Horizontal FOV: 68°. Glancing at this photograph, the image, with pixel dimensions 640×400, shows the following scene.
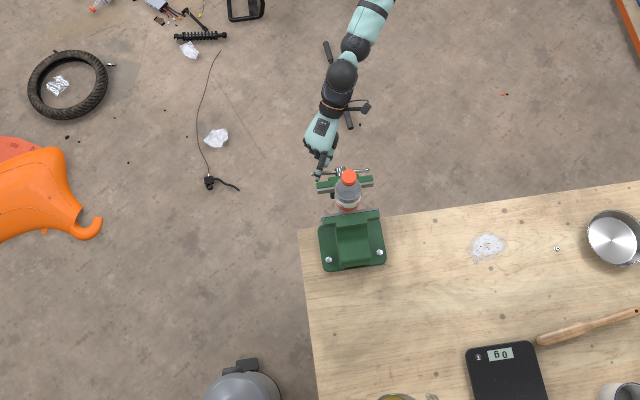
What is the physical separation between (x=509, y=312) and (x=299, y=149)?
139.2 centimetres

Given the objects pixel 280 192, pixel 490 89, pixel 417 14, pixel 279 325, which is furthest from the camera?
pixel 417 14

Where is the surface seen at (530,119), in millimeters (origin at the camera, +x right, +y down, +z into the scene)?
(1049, -401, 2366)

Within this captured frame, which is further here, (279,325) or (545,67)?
(545,67)

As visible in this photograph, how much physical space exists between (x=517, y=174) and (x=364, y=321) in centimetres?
142.6

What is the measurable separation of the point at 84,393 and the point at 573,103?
2646mm

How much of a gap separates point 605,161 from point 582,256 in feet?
4.252

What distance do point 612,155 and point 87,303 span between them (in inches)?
100.47

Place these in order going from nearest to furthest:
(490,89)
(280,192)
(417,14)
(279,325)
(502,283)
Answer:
(502,283)
(279,325)
(280,192)
(490,89)
(417,14)

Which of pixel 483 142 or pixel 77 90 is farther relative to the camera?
pixel 77 90

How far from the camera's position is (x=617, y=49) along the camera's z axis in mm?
2484

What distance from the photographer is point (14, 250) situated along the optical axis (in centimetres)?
221.5

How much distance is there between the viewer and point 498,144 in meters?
2.326

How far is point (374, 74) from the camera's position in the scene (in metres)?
2.472

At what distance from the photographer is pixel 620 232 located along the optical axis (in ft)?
4.079

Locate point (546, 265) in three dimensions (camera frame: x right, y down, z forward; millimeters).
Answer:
(588, 170, 1232)

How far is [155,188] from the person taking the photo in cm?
229.7

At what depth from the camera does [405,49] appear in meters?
2.517

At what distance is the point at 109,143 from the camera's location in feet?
7.814

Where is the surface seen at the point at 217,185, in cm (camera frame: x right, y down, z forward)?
(-49.5, -7.0, 229.4)

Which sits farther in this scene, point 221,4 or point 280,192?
point 221,4

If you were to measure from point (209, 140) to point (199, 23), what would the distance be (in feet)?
2.314

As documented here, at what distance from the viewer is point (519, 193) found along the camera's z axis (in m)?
2.242
